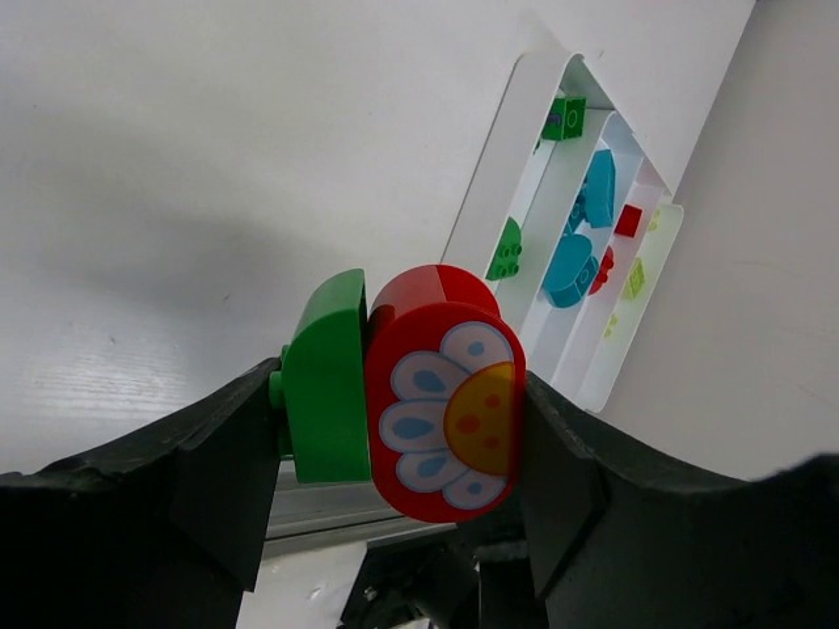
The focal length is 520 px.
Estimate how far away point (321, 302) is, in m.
0.129
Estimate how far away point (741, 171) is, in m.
0.669
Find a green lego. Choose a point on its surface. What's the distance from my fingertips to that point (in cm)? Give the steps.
Where the fingertips would meet: pixel (398, 376), depth ≈ 14.9 cm
Green lego: pixel (564, 125), depth ≈ 40.7 cm
Forward = object depth - fingertip depth = 40.7 - 14.9 = 25.8 cm
Right of the fingertips ≈ 12.1 cm
Down from the fingertips ≈ -17.1 cm
Total distance = √(forward² + right² + down²) = √(25.8² + 12.1² + (-17.1)²) = 33.2 cm
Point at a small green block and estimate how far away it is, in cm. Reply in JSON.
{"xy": [636, 278], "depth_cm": 60.4}
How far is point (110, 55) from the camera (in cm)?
20.7
